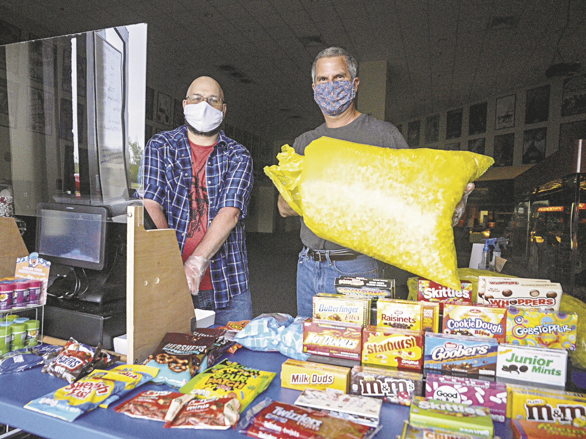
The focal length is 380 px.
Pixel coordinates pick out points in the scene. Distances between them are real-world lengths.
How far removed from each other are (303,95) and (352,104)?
548cm

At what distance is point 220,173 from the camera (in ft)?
5.68

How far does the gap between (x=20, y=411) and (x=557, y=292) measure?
1.15m

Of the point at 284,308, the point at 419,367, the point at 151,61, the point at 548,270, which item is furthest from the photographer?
the point at 151,61

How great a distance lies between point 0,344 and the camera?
1.01m

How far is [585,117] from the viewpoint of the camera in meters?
5.14

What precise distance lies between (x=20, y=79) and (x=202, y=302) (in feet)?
3.53

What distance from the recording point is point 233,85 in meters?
6.11

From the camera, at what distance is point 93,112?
3.46 feet

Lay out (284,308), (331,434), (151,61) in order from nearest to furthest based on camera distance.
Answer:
(331,434), (284,308), (151,61)

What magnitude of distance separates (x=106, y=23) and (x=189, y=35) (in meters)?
0.88

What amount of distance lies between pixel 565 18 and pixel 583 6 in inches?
8.8

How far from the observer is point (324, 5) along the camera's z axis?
12.5 ft

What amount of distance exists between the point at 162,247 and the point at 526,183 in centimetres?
228

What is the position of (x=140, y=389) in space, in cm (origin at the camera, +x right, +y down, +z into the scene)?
(-33, 37, 83)

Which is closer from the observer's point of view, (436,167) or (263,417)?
(263,417)

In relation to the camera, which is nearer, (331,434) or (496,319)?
(331,434)

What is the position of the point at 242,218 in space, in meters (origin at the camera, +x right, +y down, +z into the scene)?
(-0.23, 0.00, 1.76)

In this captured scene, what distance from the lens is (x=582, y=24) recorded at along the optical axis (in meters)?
3.97

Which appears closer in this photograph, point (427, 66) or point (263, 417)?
point (263, 417)

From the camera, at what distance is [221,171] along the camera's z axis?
173 cm

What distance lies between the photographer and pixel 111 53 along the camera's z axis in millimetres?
1020

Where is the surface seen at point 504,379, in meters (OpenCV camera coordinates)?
(0.41, 0.31, 0.74)
